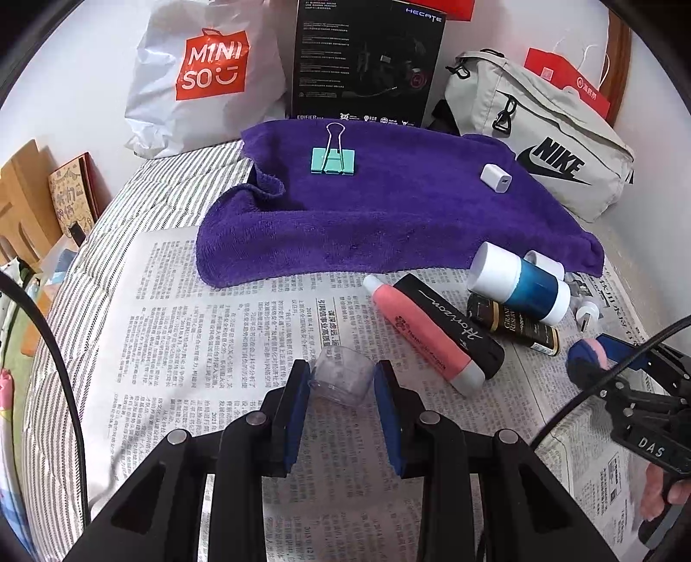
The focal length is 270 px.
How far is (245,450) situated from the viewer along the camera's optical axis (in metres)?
0.060

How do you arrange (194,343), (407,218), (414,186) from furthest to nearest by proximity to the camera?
(414,186), (407,218), (194,343)

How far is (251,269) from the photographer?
15.2cm

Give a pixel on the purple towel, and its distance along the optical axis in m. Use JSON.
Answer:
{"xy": [388, 215], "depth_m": 0.150}

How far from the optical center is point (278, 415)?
0.077 m

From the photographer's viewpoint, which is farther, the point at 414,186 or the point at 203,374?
the point at 414,186

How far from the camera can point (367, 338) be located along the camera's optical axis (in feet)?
0.473

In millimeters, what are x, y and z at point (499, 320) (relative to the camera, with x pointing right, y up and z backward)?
(99, -12, -146)

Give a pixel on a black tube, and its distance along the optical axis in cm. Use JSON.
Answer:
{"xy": [451, 326], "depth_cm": 14.0}

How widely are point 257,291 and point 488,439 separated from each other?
0.462 ft

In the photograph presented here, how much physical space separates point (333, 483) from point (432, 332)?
0.089m

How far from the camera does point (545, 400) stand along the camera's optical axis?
4.82 inches

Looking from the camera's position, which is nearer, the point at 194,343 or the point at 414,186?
the point at 194,343

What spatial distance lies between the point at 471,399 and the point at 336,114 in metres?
0.404

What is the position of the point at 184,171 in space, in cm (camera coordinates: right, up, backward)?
(-18.7, 15.3, -24.8)

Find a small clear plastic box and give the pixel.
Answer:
(343, 375)

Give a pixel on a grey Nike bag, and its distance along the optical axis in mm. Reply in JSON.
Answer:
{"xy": [544, 143], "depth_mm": 258}

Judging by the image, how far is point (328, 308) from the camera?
0.502 ft

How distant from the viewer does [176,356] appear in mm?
124

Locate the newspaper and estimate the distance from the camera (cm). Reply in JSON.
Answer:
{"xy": [207, 328], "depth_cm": 13.6}

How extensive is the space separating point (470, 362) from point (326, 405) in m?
0.075

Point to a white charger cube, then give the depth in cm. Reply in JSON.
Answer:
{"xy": [496, 178], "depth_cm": 25.4}

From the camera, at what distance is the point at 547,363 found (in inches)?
5.51
